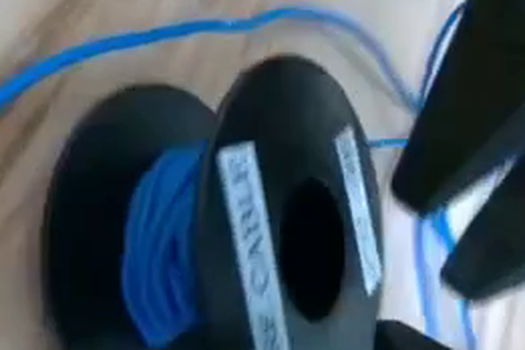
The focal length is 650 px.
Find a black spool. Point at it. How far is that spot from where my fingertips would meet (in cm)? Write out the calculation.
Where the fingertips would meet: pixel (292, 348), depth ≈ 10.9 cm
Black spool: pixel (290, 244), depth ≈ 11.0 cm
Ahead = object depth - fingertip depth = 11.0 - 10.9 = 0.1 cm
Right of the fingertips ≈ 0.0 cm
Down from the fingertips ≈ -1.7 cm
Distance = √(ahead² + right² + down²) = √(0.1² + 0.0² + (-1.7)²) = 1.7 cm
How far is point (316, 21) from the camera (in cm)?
18.5
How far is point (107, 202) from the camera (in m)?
0.117
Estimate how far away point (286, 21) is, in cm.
17.2
